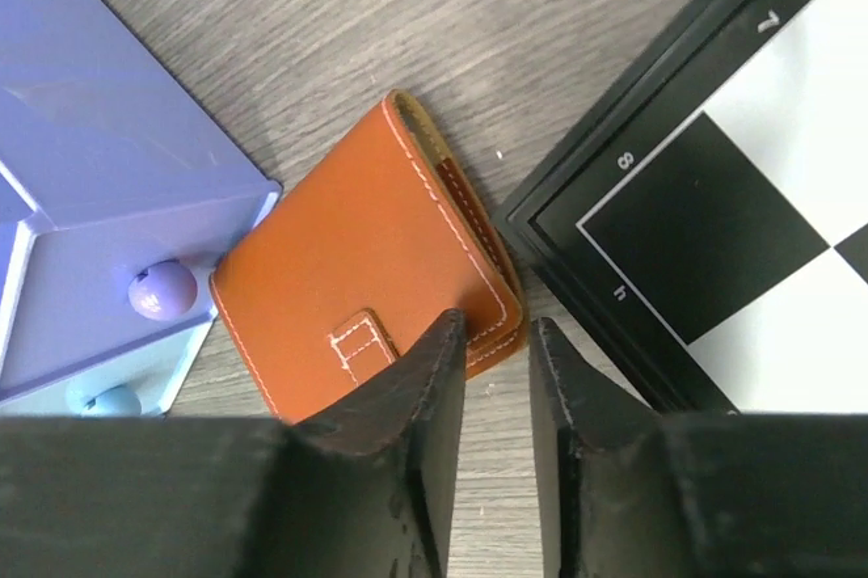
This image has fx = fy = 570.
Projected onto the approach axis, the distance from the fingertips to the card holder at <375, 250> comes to 0.8 in.
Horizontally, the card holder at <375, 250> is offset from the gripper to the left.
